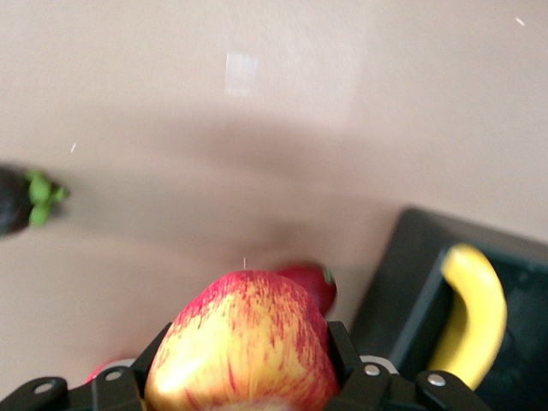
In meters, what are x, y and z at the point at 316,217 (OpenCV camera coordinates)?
(0.036, 0.007, 0.300)

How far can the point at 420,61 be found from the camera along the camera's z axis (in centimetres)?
25.6

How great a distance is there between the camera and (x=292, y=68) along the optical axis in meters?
0.258

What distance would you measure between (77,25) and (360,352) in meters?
0.350

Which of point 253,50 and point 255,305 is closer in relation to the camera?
point 255,305

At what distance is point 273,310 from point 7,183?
250mm

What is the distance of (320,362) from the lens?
11.0cm

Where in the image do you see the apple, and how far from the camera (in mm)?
(244, 347), 101 mm

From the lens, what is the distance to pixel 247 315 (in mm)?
109

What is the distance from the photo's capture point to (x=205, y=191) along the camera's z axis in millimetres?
291

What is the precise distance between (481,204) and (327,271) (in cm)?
15.1

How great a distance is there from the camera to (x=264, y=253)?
1.022 ft

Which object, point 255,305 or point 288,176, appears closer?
point 255,305

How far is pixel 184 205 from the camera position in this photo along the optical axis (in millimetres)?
296

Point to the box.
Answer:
[402, 292]

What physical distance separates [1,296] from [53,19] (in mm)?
267

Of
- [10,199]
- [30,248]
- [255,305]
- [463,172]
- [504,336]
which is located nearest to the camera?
[255,305]

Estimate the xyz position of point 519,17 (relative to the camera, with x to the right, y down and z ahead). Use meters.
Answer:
(0.181, -0.143, 0.246)

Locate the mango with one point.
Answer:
(308, 283)

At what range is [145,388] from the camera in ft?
0.362
